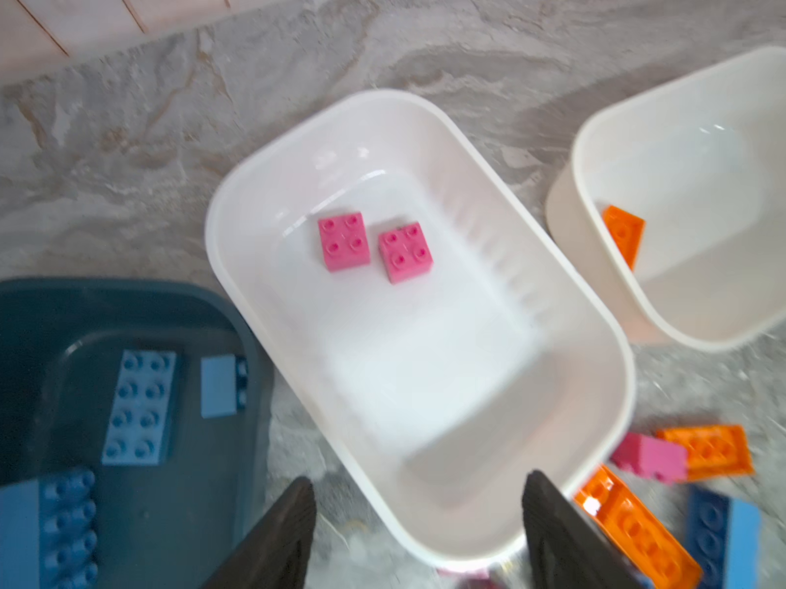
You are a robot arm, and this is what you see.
If you pull the pink brick seen at (649, 457) toward the centre of the photo, on which side of it are you, right or left? Return JSON. -> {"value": "left"}
In which direction, left or right, would the pink brick seen at (649, 457) travel across the frame if it were taken away from the middle? Return JSON. -> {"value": "right"}
Suppose the image is cut in two down the middle and only the right piece is saved. Is the light-blue rectangular studded plastic brick seen at (138, 426) in the saved piece? Return JSON. -> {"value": "no"}
Assuming the lens faces south, is the small pink lego seen at (344, 242) west or east of the light-blue rectangular studded plastic brick seen at (138, 426)? Return JSON. -> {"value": "west"}
